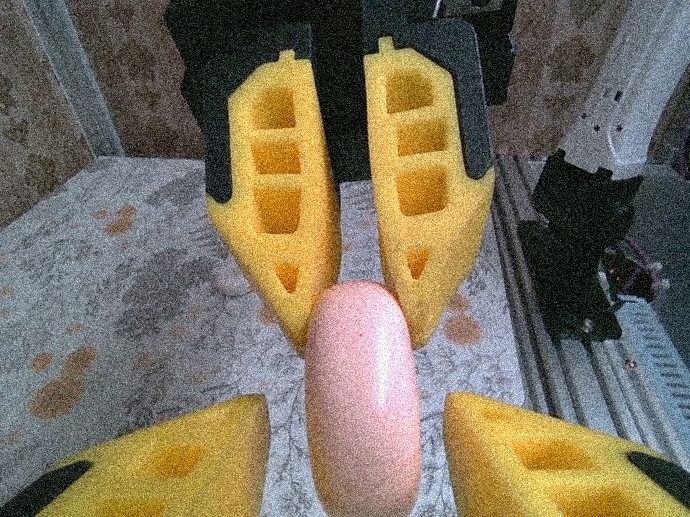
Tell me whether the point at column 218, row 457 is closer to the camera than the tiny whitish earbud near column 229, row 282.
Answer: Yep
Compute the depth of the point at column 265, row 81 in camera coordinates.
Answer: 97 millimeters
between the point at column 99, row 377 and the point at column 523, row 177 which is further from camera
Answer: The point at column 523, row 177
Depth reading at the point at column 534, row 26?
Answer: 607 millimeters
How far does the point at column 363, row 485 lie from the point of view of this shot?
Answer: 68 millimeters
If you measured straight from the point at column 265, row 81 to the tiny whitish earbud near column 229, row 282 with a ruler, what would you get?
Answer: 414 millimeters
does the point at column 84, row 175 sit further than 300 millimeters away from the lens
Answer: Yep
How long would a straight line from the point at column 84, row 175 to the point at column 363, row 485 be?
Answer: 835 millimeters
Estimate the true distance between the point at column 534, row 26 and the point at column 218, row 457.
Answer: 718 millimeters
